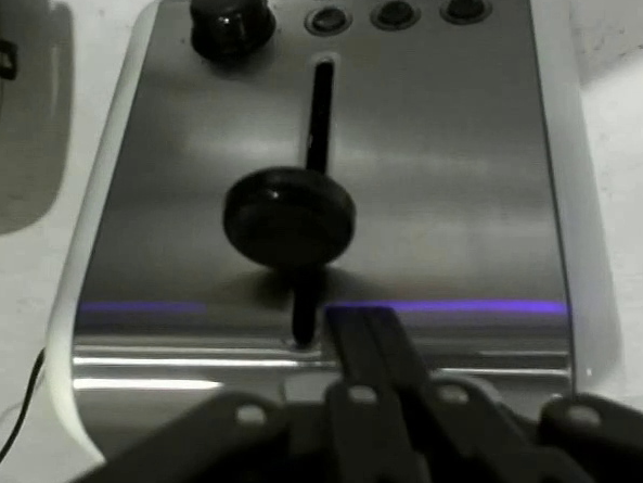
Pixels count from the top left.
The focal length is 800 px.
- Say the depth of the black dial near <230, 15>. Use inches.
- I'd say 10.2 inches.
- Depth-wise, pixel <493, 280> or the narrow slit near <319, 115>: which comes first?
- The closer one is pixel <493, 280>.
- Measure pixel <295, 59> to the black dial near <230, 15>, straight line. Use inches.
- Somewhere around 1.0 inches.
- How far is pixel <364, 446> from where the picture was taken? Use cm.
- That's 10.8 centimeters.
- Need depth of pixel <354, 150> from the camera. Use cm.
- Depth: 23.7 centimeters.
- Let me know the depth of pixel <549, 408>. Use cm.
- Its depth is about 12.7 centimeters.
